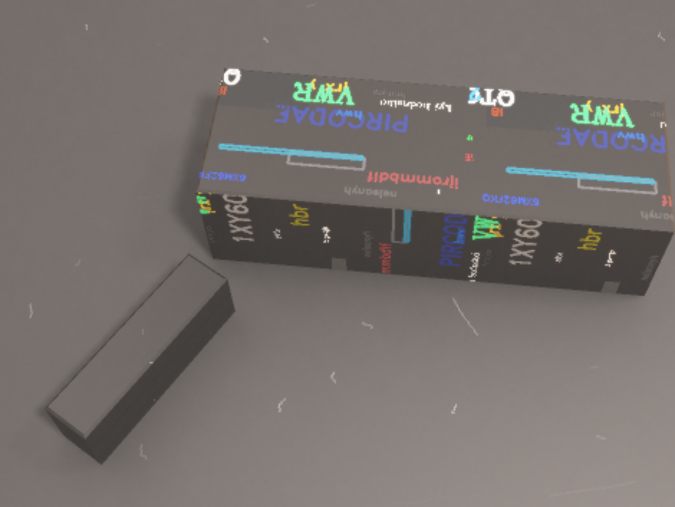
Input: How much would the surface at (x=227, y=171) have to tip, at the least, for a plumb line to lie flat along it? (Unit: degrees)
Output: 90°
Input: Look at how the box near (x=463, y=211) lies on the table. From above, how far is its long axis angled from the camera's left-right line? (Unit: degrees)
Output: 7°
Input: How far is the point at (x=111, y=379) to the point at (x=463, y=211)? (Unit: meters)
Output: 0.110 m
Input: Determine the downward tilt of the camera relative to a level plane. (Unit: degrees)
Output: 60°
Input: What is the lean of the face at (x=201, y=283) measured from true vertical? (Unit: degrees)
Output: 90°
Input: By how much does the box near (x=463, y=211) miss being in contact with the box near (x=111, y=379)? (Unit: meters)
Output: 0.011 m
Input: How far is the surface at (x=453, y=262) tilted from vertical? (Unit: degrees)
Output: 0°
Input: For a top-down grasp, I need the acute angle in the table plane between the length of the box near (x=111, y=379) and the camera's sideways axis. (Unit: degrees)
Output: 54°
